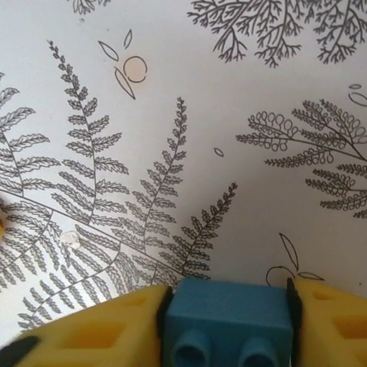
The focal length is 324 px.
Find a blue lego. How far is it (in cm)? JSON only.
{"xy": [230, 335], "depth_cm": 7.7}
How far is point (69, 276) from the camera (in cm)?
10.7
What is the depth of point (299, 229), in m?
0.090
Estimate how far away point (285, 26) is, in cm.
8.3
